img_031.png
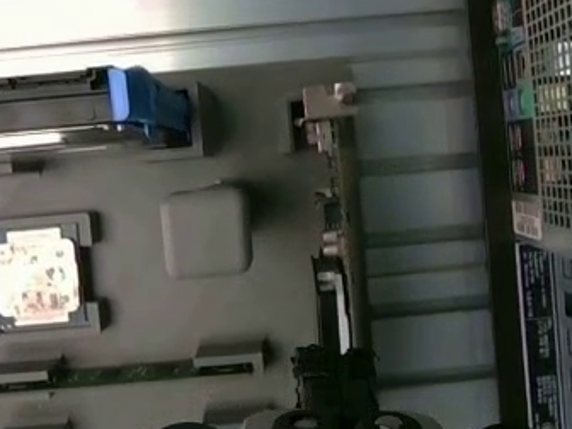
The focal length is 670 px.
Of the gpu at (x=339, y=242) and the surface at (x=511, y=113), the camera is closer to the gpu at (x=339, y=242).
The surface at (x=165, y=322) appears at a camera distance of 0.37 metres.
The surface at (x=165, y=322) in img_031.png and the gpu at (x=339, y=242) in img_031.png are 0.13 metres apart.
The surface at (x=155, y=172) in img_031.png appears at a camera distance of 0.37 metres.
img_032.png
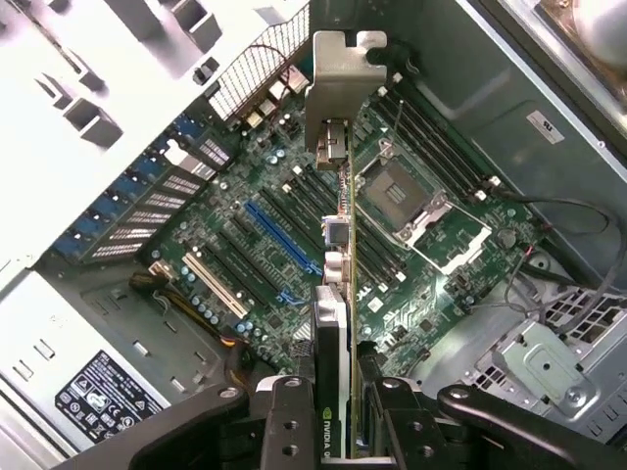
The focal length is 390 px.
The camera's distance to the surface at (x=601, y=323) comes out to 0.34 metres.
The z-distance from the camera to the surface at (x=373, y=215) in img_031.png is 0.37 metres.
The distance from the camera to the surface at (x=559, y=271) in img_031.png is 0.35 metres.
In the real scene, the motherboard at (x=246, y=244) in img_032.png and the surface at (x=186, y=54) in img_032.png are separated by 0.21 metres, point to point.
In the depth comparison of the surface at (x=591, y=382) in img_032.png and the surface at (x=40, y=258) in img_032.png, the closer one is the surface at (x=40, y=258) in img_032.png.
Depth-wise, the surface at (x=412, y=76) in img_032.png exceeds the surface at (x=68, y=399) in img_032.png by 0.13 metres.
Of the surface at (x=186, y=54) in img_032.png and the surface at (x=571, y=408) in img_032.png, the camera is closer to the surface at (x=571, y=408) in img_032.png.
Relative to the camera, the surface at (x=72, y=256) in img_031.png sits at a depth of 0.35 metres.
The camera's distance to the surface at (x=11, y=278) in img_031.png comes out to 0.35 metres.
